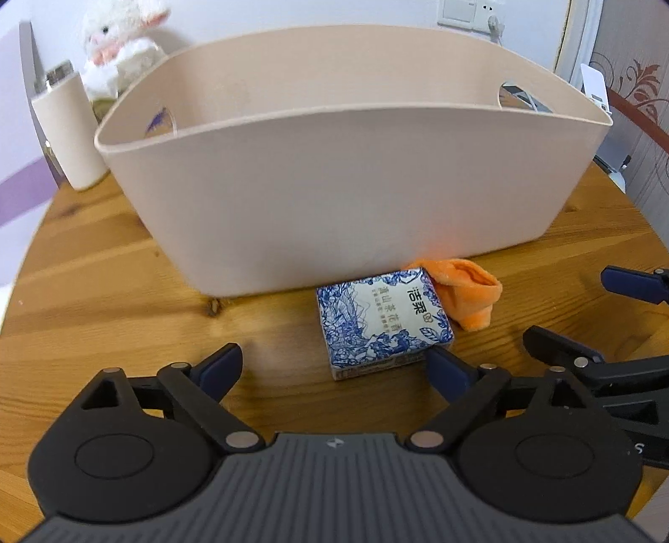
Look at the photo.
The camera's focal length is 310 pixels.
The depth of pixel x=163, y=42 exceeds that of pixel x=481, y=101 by one hundred twenty-one millimetres.
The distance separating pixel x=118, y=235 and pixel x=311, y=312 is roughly one hundred eighty-seven millimetres.
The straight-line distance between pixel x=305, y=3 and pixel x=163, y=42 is two hundred fifty-eight millimetres.
